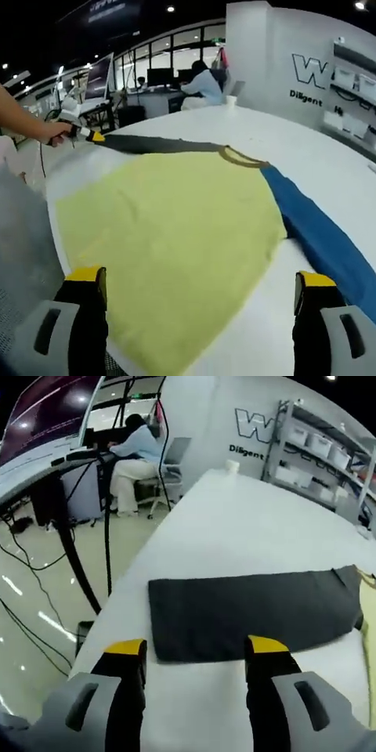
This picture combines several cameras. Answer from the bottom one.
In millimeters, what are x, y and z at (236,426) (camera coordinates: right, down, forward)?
(659, -2017, 1736)

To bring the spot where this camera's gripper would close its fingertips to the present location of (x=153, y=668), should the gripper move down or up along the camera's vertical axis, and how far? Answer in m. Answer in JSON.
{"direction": "down", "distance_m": 0.035}

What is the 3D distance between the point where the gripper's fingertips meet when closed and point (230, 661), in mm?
47

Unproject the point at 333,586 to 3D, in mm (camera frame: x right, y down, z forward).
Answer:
(251, 40, 205)

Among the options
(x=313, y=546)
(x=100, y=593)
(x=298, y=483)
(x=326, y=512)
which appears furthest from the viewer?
(x=298, y=483)

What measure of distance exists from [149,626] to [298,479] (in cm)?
252.6

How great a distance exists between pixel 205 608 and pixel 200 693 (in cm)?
8.5

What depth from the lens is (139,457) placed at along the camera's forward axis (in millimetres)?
1457

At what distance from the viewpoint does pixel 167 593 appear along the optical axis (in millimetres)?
172

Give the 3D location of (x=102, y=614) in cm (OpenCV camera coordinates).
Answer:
(-8.6, 5.0, 14.5)

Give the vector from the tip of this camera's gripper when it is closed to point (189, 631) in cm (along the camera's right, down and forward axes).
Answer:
(-0.5, 1.1, 1.8)

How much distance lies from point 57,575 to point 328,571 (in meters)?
1.725

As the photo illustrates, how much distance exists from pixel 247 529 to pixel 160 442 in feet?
7.583

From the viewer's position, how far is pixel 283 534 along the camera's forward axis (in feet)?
1.054

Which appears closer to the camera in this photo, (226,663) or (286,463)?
(226,663)

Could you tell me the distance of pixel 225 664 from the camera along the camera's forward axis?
12.2 centimetres

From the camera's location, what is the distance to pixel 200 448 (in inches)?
78.04

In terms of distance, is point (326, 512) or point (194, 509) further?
point (326, 512)

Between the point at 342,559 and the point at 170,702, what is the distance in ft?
1.536

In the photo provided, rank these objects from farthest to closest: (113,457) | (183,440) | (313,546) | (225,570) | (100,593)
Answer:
(183,440) > (113,457) > (100,593) > (313,546) > (225,570)

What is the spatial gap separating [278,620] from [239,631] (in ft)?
0.172

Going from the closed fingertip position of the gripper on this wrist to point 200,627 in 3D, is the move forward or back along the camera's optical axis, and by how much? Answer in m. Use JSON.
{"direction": "forward", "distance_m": 0.022}

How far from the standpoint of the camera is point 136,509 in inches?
74.89

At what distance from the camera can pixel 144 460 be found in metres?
1.450

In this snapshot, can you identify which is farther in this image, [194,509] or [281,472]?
[281,472]

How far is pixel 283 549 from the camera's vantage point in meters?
0.273

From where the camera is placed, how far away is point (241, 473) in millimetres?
2175
